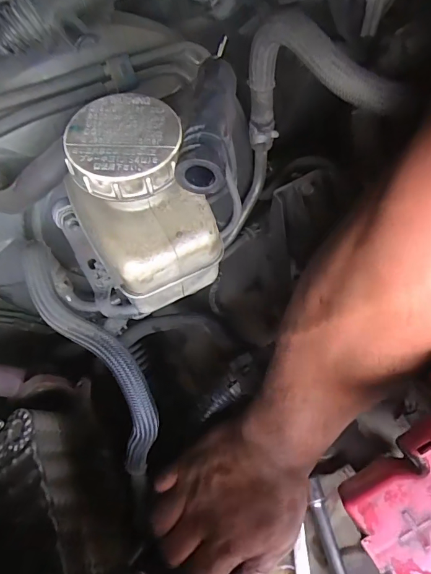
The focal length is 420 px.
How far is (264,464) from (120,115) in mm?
256

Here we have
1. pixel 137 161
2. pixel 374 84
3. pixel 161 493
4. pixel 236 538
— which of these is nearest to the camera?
pixel 137 161

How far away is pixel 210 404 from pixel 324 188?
8.24 inches

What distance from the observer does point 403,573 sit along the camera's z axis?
0.178 m

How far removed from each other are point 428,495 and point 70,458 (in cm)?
34.8

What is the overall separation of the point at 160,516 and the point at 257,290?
232mm

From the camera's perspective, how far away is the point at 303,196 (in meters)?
0.336

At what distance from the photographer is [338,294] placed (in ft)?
0.708

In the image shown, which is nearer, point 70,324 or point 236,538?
point 70,324

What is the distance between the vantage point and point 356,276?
0.666 ft

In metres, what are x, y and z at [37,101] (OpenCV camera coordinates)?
(-0.103, -0.108, 0.245)

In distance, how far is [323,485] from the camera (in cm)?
37.1

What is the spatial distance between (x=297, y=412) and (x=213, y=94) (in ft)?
0.682

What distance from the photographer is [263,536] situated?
303 mm

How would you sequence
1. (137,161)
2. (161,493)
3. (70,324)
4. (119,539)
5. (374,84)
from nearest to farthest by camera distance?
(137,161)
(374,84)
(70,324)
(161,493)
(119,539)

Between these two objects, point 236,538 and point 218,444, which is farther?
point 218,444

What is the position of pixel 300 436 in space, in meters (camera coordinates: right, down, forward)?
(0.058, 0.103, 0.289)

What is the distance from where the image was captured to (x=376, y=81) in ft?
0.734

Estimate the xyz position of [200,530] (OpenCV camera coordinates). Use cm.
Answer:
(-1.1, 18.2, 31.4)

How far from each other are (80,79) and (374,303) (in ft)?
0.692

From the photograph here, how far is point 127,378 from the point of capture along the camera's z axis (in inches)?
9.88

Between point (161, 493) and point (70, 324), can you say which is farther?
point (161, 493)

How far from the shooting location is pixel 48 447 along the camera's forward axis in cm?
41.3
